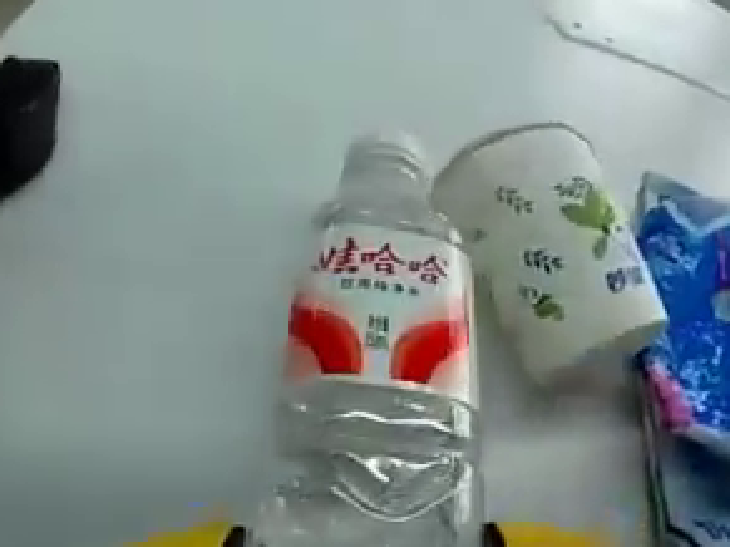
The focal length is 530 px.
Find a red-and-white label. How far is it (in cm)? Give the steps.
Location: (382, 309)
Edge pixels: (295, 297), (469, 321)
Apparent size = √((469 − 295)² + (321 − 297)²) = 176 px
True size ≈ 4.2 cm
Depth = focal length × true size / apparent size = 530 × 4.2 / 176 = 12.6 cm
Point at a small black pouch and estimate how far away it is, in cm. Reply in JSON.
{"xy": [1, 131], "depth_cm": 17.5}
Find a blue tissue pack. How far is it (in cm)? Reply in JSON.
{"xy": [723, 357], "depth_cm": 18.5}
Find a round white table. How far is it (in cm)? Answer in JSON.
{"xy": [201, 26], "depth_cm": 29.9}
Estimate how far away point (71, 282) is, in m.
0.174
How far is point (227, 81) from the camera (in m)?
0.264
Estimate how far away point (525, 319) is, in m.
0.161
